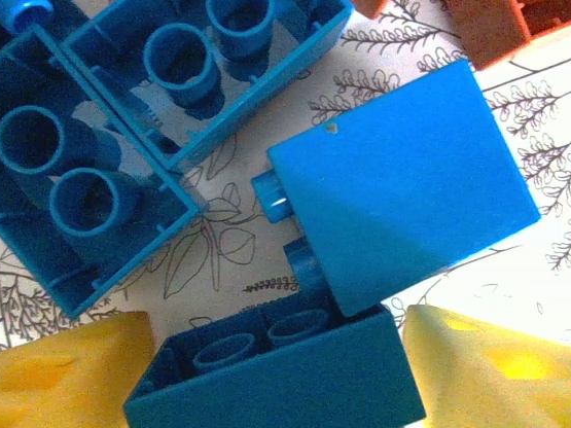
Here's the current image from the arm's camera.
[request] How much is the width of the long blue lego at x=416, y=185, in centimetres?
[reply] 3.8
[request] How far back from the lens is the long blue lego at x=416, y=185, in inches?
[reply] 2.7
